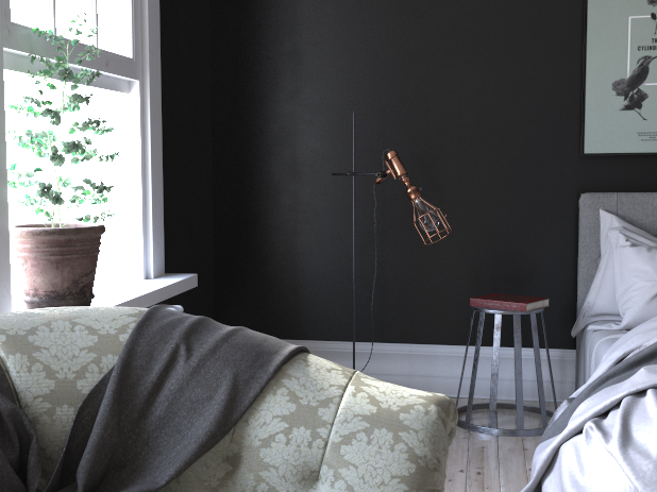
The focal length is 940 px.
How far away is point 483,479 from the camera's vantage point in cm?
448

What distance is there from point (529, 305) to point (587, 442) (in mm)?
1807

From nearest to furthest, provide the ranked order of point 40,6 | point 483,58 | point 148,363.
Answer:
point 148,363 → point 40,6 → point 483,58

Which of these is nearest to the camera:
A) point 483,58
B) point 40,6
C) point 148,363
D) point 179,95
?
point 148,363

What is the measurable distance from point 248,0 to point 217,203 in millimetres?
1335

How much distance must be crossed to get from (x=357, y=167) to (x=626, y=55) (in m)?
1.72

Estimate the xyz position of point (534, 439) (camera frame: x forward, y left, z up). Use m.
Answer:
(5.16, -1.10, -1.04)

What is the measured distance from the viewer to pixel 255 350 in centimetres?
219

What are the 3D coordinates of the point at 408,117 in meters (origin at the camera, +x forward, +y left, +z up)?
(6.02, -0.50, 0.81)

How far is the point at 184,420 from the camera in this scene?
207 cm

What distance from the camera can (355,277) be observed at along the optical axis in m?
6.15

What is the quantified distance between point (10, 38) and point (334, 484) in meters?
2.11

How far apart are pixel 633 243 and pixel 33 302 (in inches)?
136

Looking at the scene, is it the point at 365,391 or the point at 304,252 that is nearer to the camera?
the point at 365,391

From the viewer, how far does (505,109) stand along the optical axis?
5923mm

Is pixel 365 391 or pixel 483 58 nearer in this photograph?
pixel 365 391

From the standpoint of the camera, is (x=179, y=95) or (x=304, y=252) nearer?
(x=179, y=95)

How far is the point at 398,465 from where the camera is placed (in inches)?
80.0

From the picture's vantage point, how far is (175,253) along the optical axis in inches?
217

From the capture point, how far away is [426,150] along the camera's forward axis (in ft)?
19.7

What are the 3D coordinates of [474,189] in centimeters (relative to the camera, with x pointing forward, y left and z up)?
(599, -91, 35)

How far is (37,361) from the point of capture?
2.00 metres

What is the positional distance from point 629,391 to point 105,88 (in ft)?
8.49
